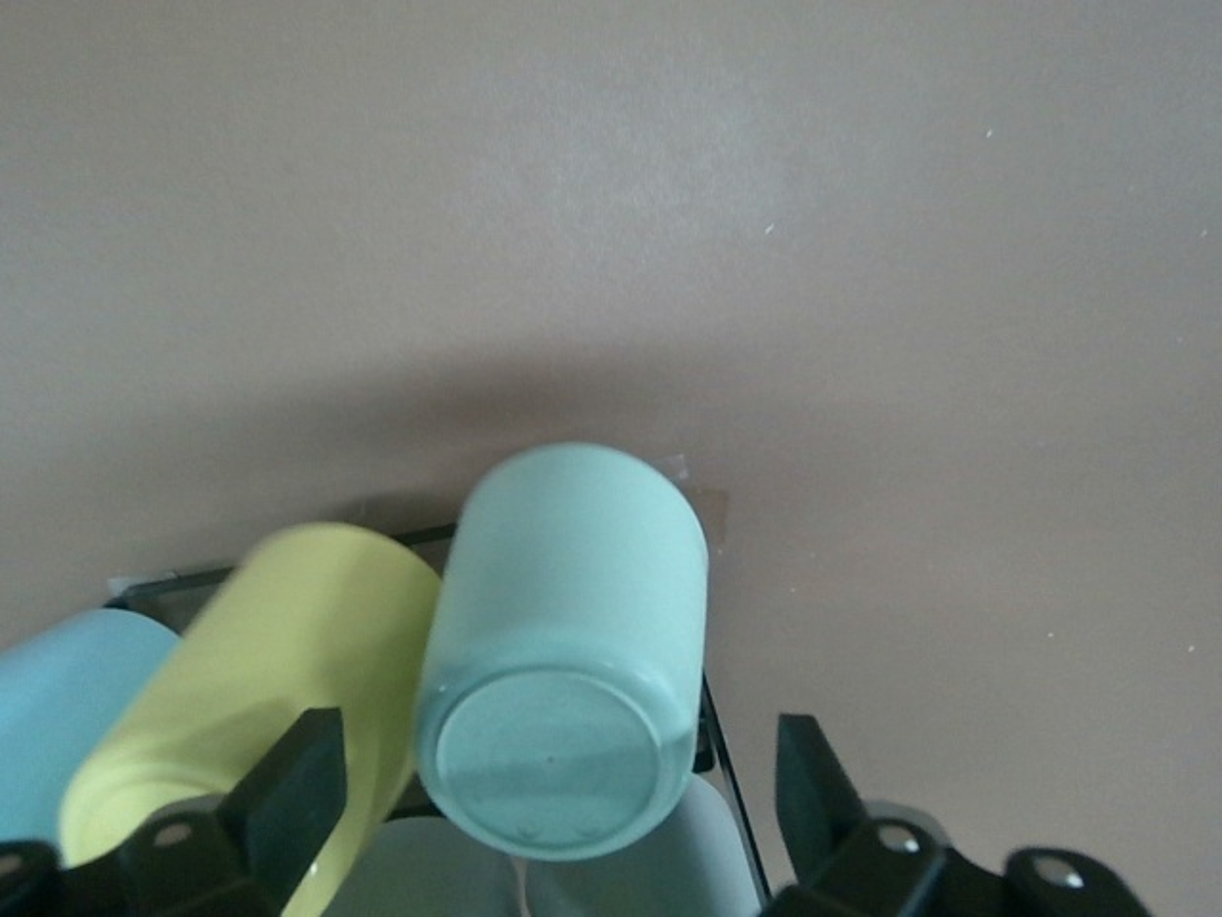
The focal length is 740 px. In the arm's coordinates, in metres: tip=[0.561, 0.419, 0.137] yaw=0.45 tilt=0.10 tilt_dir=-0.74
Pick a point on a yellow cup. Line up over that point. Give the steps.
Yellow cup: pixel (258, 669)
Spot straight below the gripper: (567, 730)
Gap right in the image ≈ -0.071 m
Gap up in the image ≈ 0.011 m
Image right, in the arm's axes = (cos(yaw), sin(yaw)) = (cos(0.45), sin(0.45)) = (0.900, 0.435)
Image up, in the arm's axes = (-sin(yaw), cos(yaw)) = (-0.435, 0.900)
Move = gap right × image right + gap up × image up = -0.071 × (0.900, 0.435) + 0.011 × (-0.435, 0.900) = (-0.069, -0.021) m
Target = tip + move = (0.561, 0.419) + (-0.069, -0.021) = (0.492, 0.398) m
Length of the move = √((-0.069)² + (-0.021)²) = 0.072 m
Lined up before moving (within 0.02 m)? 0.072 ≥ 0.02, so no
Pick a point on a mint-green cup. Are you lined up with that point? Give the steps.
Mint-green cup: pixel (564, 650)
Spot straight below the gripper: (567, 730)
Gap right in the image ≈ 0.000 m
Gap up in the image ≈ 0.023 m
Image right, in the arm's axes = (cos(yaw), sin(yaw)) = (cos(0.45), sin(0.45)) = (0.900, 0.435)
Image up, in the arm's axes = (-sin(yaw), cos(yaw)) = (-0.435, 0.900)
Move = gap right × image right + gap up × image up = 0.000 × (0.900, 0.435) + 0.023 × (-0.435, 0.900) = (-0.010, 0.021) m
Target = tip + move = (0.561, 0.419) + (-0.010, 0.021) = (0.551, 0.440) m
Length of the move = √((-0.010)² + 0.021²) = 0.023 m
Lined up (within 0.02 m)? 0.023 ≥ 0.02, so no
